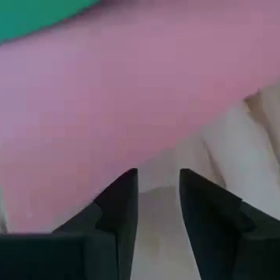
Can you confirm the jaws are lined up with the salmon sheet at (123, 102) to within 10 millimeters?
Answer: No.
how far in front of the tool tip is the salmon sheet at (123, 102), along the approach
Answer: 3 centimeters.
